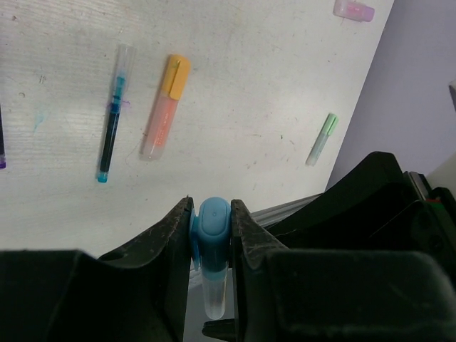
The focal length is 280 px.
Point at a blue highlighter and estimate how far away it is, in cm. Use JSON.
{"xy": [209, 227], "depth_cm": 11.7}
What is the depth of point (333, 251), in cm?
3.5
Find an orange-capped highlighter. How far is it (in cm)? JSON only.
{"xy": [178, 69], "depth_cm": 29.5}
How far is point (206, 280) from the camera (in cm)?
13.8
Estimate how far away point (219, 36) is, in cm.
33.2
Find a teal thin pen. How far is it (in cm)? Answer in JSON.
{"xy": [125, 53], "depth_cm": 26.8}
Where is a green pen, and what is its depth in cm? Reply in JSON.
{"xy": [331, 121], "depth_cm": 59.6}
